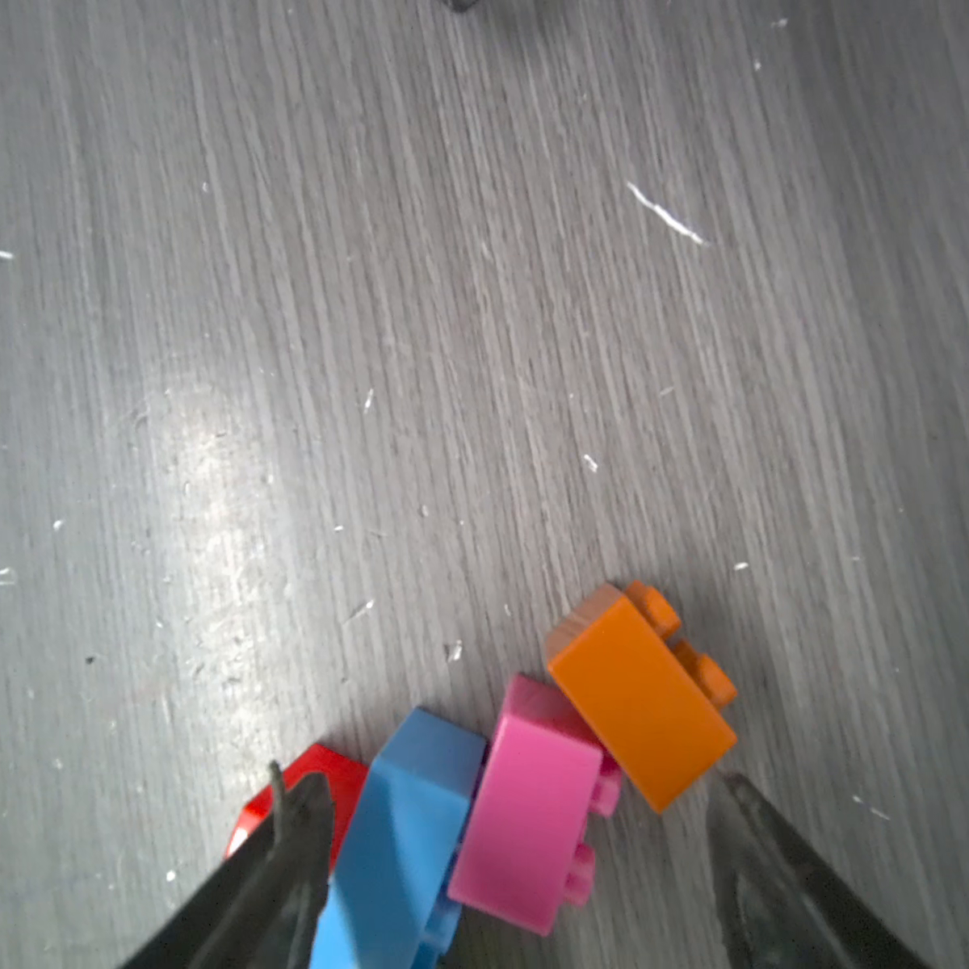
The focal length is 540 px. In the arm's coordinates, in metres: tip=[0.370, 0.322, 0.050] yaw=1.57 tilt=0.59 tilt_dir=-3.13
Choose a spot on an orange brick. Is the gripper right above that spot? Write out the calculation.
Orange brick: at (640, 706)
Where the gripper would land: (546, 790)
Gap right in the picture ≈ 0.017 m
Gap up in the picture ≈ 0.015 m
Picture right, in the arm's axes = (cos(yaw), sin(yaw)) = (cos(1.57), sin(1.57)) = (0.001, 1.000)
Picture up, in the arm's axes = (-sin(yaw), cos(yaw)) = (-1.000, 0.001)
Move = gap right · picture right + gap up · picture up = 0.017 · (0.001, 1.000) + 0.015 · (-1.000, 0.001) = (-0.015, 0.017) m
Goal = tip + move = (0.370, 0.322) + (-0.015, 0.017) = (0.355, 0.339) m
Distance to move = √((-0.015)² + 0.017²) = 0.023 m
Lined up (within 0.02 m)? 0.023 ≥ 0.02, so no
